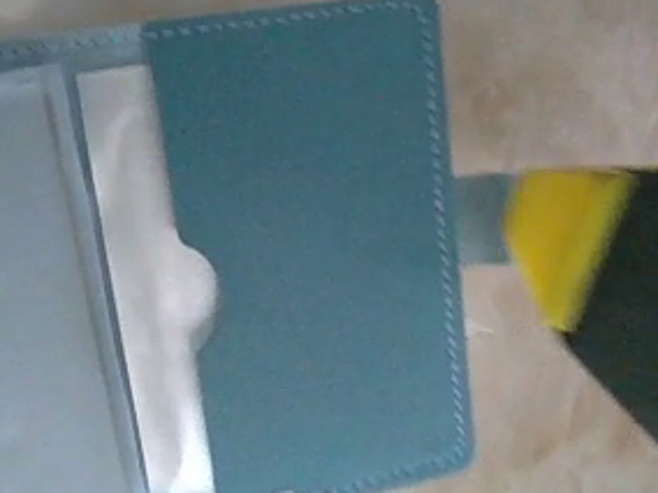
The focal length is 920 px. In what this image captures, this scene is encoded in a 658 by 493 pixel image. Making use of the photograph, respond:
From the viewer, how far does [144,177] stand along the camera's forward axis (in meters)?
0.168

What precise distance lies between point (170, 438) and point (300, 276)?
41 millimetres

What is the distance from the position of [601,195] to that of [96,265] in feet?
0.314

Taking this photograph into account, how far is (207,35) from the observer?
165 millimetres

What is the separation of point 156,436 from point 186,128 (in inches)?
2.40

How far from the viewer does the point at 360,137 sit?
0.582 ft

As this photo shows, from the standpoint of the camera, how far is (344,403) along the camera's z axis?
0.617ft

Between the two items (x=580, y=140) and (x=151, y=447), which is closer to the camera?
(x=151, y=447)

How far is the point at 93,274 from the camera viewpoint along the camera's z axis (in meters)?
0.170

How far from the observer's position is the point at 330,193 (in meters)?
0.178

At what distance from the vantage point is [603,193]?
0.172 meters

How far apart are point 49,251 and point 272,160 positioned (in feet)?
0.145

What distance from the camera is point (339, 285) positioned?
0.598ft

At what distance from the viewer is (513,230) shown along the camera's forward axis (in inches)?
7.96

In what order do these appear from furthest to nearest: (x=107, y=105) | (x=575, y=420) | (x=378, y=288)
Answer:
(x=575, y=420)
(x=378, y=288)
(x=107, y=105)

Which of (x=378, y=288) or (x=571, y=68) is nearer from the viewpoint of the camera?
(x=378, y=288)

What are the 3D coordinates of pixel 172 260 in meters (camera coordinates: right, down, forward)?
(-0.029, 0.003, 0.171)

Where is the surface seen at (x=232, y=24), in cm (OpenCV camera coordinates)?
(-1.8, -4.1, 16.7)

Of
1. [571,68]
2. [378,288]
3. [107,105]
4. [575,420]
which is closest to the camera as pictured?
[107,105]

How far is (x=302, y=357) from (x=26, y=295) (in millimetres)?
55

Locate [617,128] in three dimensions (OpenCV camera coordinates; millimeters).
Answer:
(104, -43, 331)

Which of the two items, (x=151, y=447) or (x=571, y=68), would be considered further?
(x=571, y=68)
